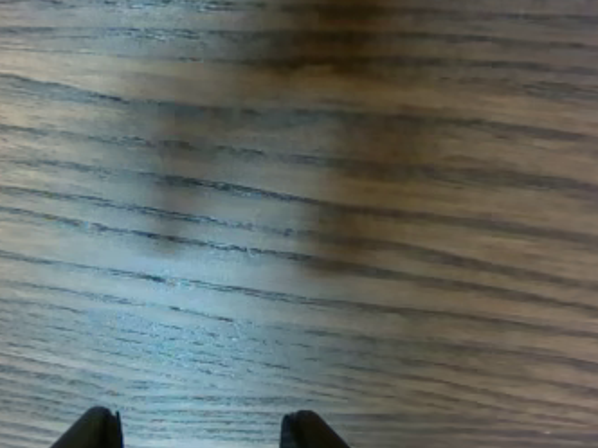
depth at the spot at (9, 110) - 9.4 centimeters
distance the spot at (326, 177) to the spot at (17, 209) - 5.8 centimeters
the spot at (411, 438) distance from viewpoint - 13.8 centimeters
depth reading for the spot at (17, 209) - 10.4 centimeters
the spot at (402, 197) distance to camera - 10.6 centimeters
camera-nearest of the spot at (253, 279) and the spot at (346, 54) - the spot at (346, 54)
